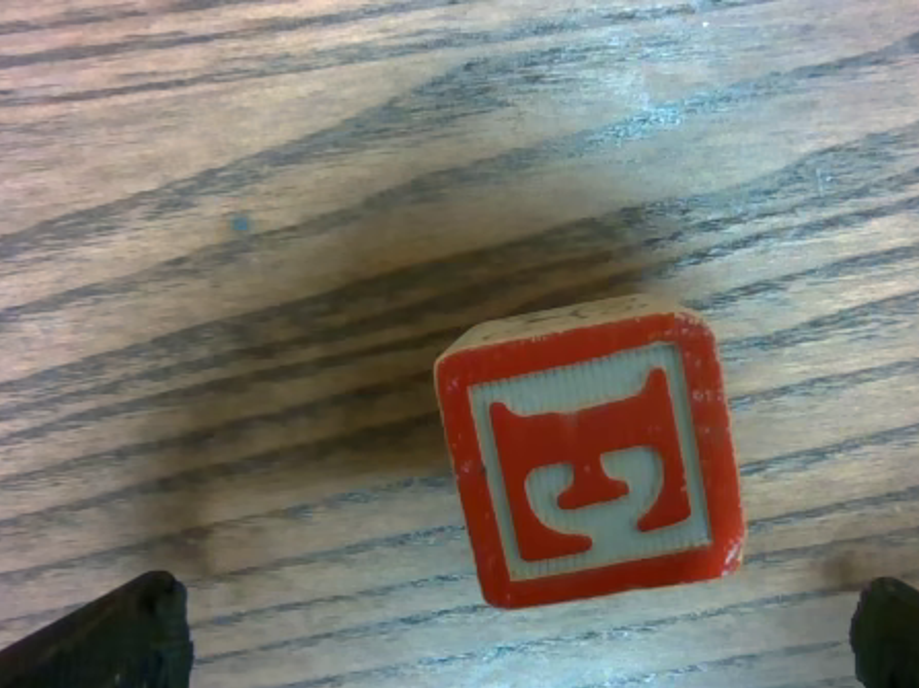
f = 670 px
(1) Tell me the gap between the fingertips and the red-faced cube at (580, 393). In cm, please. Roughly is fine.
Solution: Approx. 4 cm.
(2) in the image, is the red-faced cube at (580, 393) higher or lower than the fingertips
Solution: Higher.
